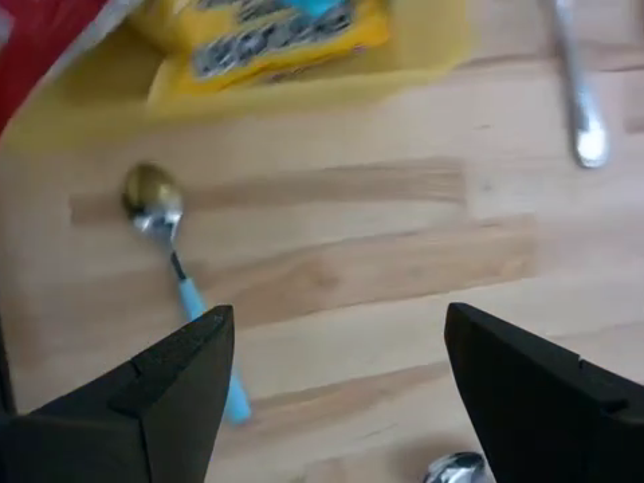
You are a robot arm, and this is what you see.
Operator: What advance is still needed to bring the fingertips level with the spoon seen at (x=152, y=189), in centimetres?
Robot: 14.3
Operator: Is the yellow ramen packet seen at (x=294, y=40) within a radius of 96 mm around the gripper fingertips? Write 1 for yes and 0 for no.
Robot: 0
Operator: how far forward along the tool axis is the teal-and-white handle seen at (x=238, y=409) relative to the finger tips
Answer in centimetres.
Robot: 10.8
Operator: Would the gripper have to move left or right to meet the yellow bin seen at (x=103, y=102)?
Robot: left
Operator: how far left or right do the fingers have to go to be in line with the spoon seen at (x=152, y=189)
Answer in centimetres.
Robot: left: 9.5
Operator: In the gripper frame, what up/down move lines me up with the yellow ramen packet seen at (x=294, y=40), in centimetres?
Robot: up: 7.8
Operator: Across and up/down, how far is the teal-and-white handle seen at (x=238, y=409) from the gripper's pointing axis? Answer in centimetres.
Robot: left: 4.8 and down: 12.1
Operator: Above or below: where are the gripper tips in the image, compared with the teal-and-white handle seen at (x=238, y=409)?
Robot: above
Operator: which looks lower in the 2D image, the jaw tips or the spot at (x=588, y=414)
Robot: the spot at (x=588, y=414)
